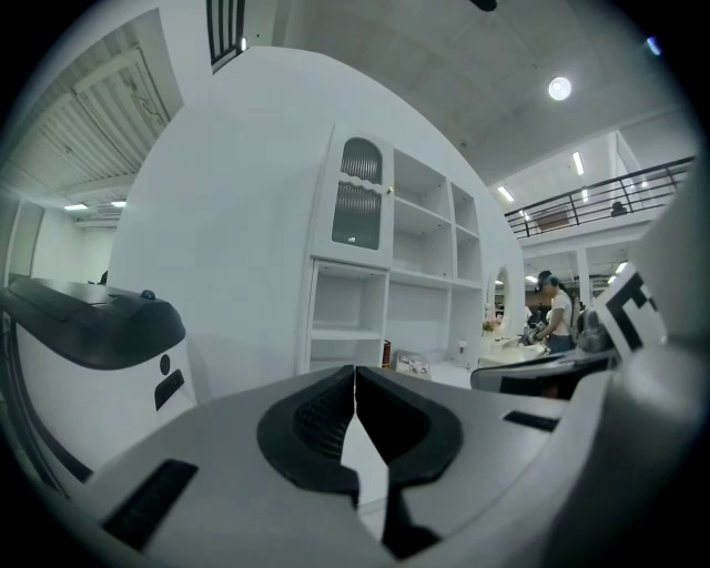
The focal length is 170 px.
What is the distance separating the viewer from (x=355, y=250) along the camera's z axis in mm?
574

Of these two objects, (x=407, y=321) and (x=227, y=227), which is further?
(x=407, y=321)

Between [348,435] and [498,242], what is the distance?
2.155m

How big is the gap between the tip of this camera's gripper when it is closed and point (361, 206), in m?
0.596

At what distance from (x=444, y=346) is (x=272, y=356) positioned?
107.4cm

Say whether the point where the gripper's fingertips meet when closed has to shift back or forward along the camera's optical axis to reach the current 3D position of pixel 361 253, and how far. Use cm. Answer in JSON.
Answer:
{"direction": "forward", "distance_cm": 47.0}

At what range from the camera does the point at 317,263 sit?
538mm

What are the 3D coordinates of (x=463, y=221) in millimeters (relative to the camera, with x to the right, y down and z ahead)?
(761, -431, 1010)

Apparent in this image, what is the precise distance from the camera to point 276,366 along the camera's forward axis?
0.680 metres

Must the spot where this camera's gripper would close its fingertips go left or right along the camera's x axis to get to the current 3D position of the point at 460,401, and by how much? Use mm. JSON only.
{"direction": "right", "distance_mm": 39}

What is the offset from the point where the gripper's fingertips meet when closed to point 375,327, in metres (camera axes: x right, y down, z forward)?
(0.078, 0.126, 0.543)

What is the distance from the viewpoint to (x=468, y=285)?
823mm

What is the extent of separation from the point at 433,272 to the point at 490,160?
5.171 meters

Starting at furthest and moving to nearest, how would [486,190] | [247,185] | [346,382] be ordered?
1. [486,190]
2. [247,185]
3. [346,382]

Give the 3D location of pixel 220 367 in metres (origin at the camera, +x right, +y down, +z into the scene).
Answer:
(-0.606, 0.386, 0.593)

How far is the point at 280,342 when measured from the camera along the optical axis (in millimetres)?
698

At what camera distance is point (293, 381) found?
8.4 centimetres

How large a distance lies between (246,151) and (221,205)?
1.207 ft

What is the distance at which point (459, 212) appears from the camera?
40.69 inches

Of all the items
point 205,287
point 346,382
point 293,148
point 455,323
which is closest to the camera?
point 346,382

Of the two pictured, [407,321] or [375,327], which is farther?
[407,321]

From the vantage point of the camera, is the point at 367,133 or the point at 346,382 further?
the point at 367,133

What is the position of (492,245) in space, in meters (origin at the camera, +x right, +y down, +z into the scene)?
(1.419, -0.384, 1.417)

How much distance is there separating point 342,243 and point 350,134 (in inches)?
21.31

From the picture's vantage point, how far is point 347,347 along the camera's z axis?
2.622 feet

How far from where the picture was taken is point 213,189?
632 mm

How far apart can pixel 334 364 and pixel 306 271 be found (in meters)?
0.487
